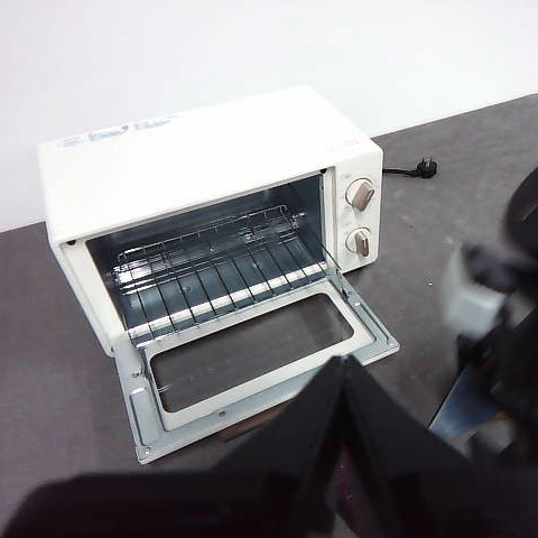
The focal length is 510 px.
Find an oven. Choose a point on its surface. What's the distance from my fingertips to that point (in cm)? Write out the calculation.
Where the fingertips would meet: at (346, 392), depth: about 12.3 cm
Oven: at (207, 229), depth: about 72.8 cm
Forward = object depth - fingertip depth = 72.8 - 12.3 = 60.5 cm
Right of the fingertips: about -19.4 cm
Down from the fingertips: about -8.8 cm
Straight-line distance = sqrt(forward^2 + right^2 + down^2) = sqrt(60.5^2 + (-19.4)^2 + (-8.8)^2) = 64.1 cm
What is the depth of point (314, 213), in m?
0.658
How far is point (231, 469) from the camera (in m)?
0.077
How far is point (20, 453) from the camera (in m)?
0.539
